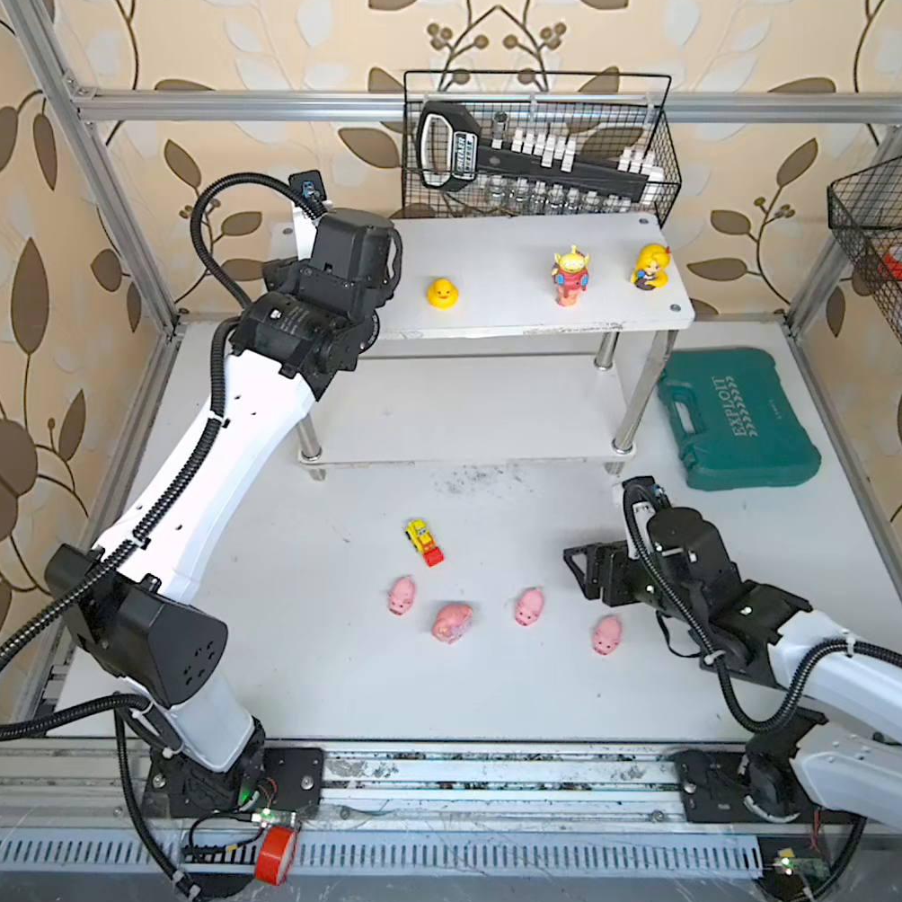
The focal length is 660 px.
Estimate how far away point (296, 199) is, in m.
0.610
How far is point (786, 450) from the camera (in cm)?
98.9
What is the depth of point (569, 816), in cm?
74.2
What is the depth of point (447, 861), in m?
0.710
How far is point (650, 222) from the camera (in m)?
0.856
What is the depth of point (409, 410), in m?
1.009
